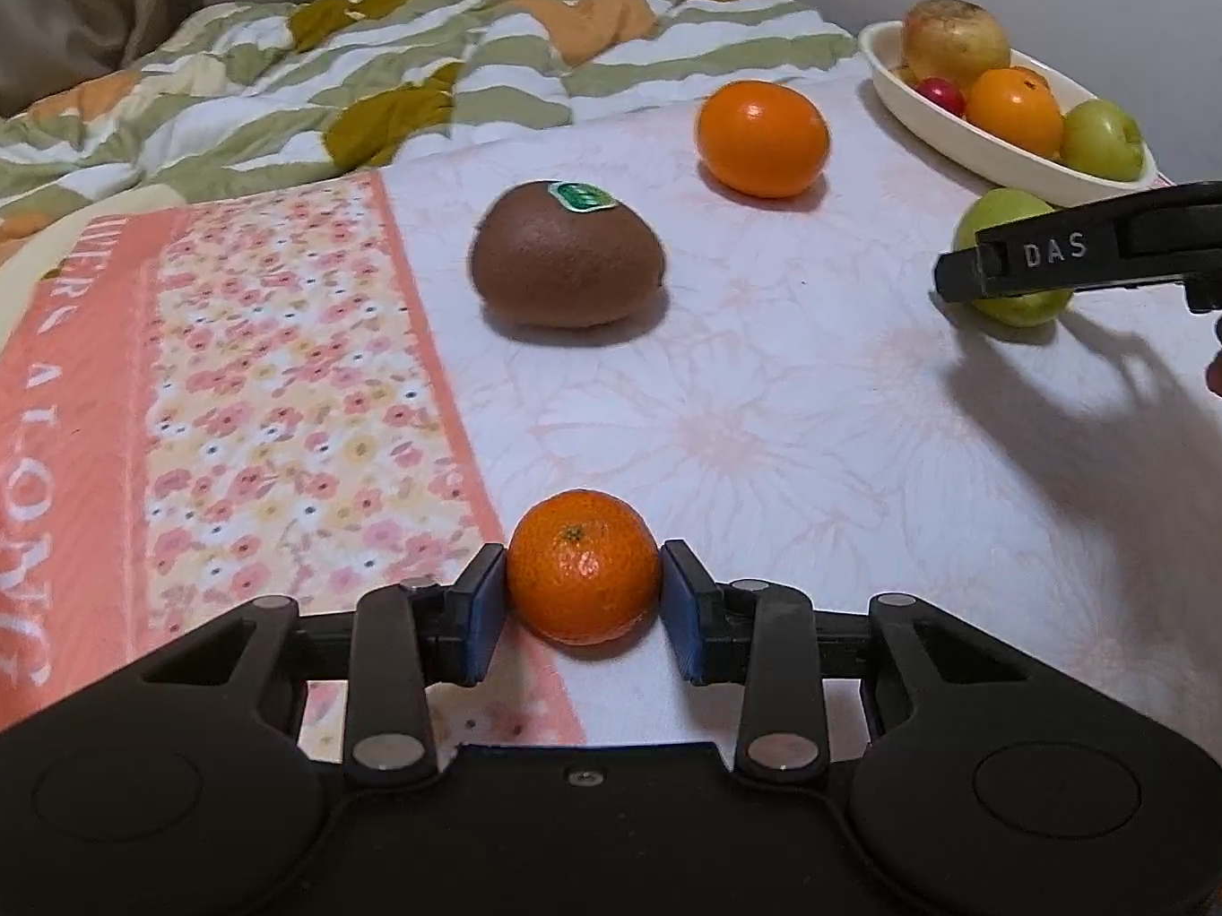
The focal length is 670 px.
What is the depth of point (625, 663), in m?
0.155
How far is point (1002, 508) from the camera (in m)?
0.178
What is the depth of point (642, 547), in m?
0.142
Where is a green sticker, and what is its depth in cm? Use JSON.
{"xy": [582, 197], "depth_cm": 20.4}
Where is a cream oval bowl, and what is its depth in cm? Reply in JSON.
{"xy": [927, 120], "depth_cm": 28.4}
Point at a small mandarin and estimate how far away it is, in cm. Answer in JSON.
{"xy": [583, 566], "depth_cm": 13.5}
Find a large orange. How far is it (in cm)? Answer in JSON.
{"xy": [760, 136], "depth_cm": 24.6}
